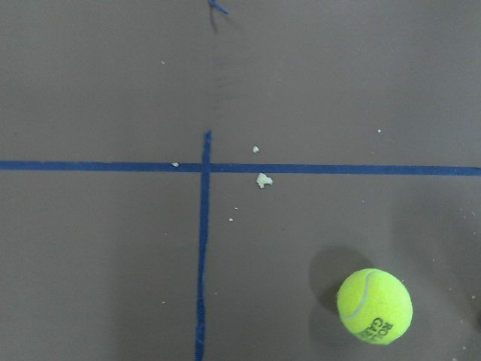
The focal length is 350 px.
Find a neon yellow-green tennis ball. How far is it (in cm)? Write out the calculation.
Location: (375, 307)
Opposite edges: (349, 331), (400, 281)
Apparent span = √((400 − 349)² + (331 − 281)²) = 71 px
Actual span ≈ 6.7 cm
Depth = focal length × actual span / apparent span = 350 × 6.7 / 71 = 33.0 cm
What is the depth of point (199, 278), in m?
0.363
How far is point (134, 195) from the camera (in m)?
0.359
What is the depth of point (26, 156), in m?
0.353
